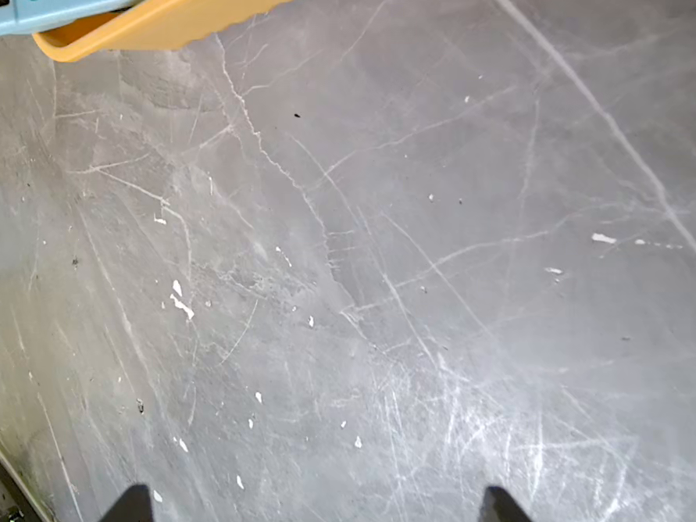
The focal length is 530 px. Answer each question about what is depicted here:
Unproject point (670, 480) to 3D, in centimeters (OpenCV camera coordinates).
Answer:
(9.3, 5.9, 16.8)

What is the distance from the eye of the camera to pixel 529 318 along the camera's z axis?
185 millimetres

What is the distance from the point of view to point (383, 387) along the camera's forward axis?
22.8 cm

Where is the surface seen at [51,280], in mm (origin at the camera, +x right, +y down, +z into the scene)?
(-254, 14, 432)

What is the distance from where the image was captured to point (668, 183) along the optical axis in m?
0.154

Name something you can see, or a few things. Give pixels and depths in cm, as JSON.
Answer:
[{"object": "grey marble table", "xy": [595, 230], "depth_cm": 16.8}]

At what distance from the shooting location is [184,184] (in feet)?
0.961

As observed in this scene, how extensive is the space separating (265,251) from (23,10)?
147 millimetres

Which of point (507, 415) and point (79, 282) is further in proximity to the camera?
point (79, 282)

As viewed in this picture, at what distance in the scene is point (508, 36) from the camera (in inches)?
6.79

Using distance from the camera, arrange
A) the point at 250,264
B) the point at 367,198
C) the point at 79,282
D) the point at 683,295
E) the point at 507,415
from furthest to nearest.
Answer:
the point at 79,282, the point at 250,264, the point at 367,198, the point at 507,415, the point at 683,295

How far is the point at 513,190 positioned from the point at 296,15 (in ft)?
0.390

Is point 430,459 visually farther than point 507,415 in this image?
Yes

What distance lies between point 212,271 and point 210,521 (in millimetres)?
147

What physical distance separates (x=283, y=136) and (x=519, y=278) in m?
0.120

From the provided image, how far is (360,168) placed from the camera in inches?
8.55

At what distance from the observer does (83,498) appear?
0.453m

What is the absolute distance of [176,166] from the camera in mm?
294
